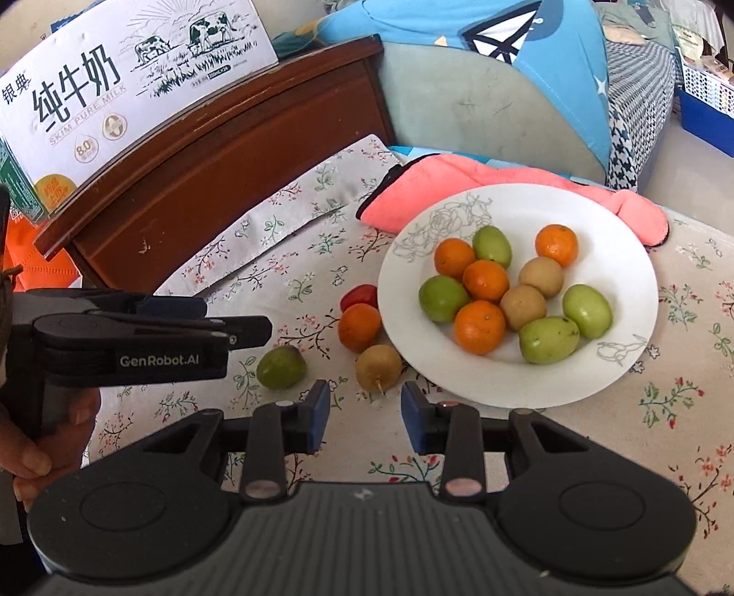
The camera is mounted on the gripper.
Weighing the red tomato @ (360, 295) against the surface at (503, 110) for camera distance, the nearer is the red tomato @ (360, 295).
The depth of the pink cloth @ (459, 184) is 29.8 cm.
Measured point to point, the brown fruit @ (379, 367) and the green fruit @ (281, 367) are 6.8 cm apart.
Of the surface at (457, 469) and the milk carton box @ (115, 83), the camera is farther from the milk carton box @ (115, 83).
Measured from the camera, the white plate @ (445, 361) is 19.6 cm away.
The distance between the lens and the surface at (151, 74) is 26.5 cm.
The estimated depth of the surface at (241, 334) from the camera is 18.5 cm.
